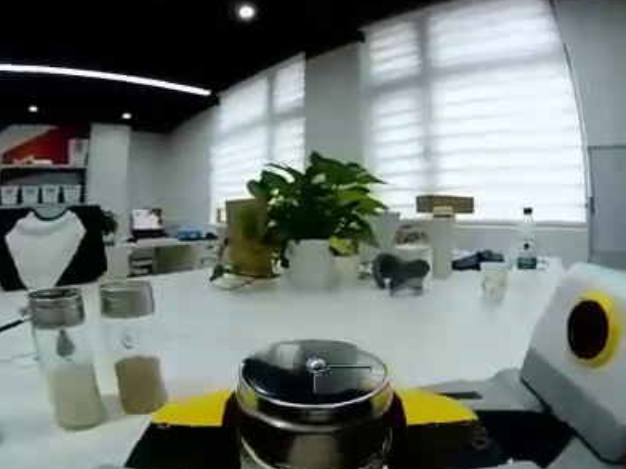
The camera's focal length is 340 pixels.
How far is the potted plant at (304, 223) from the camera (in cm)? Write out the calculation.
Physical span ≈ 33.5 cm
Endpoints: (262, 235), (382, 203)
Span in pixels = √((382 - 262)² + (235 - 203)²) = 124 px
Distance = focal length × physical span / span in pixels = 340 × 33.5 / 124 = 91.9 cm
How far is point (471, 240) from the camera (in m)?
2.12
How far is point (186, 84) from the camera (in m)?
3.44
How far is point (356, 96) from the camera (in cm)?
267.8
